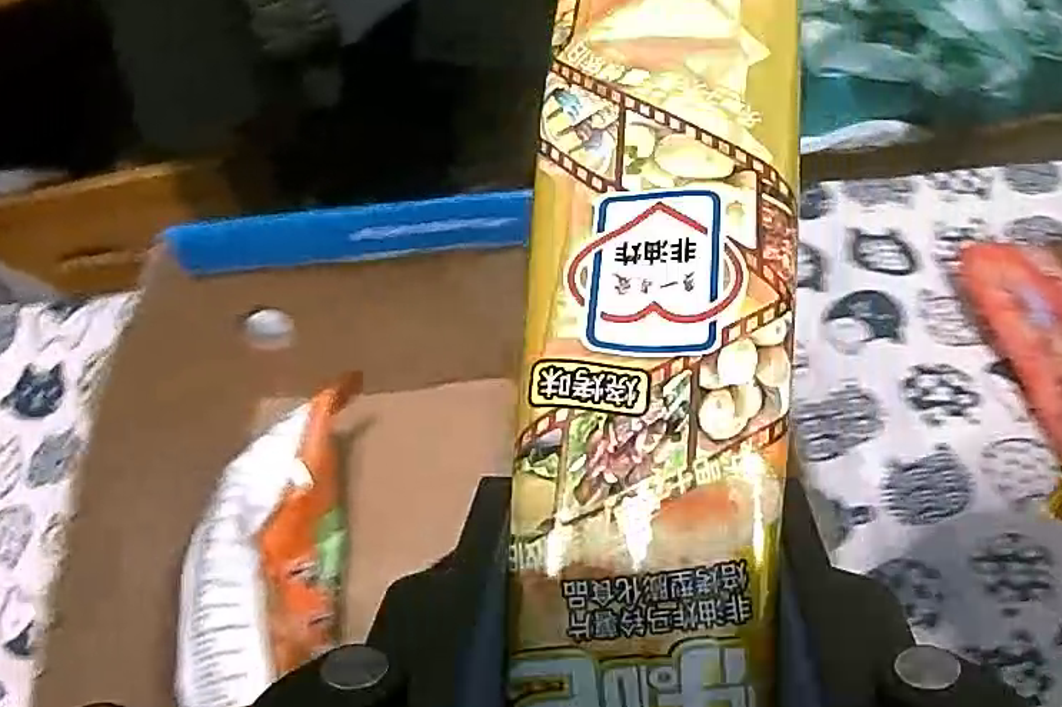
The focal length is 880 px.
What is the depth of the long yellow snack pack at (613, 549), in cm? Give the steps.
Physical size ≈ 3.3 cm
Edges: (512, 541), (775, 563)
Size in the image = √((775 − 512)² + (563 − 541)²) = 264 px
Depth = focal length × physical size / size in the image = 880 × 3.3 / 264 = 11.0 cm
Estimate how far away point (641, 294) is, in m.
0.12
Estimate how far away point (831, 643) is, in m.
0.09
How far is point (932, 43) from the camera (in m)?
0.52
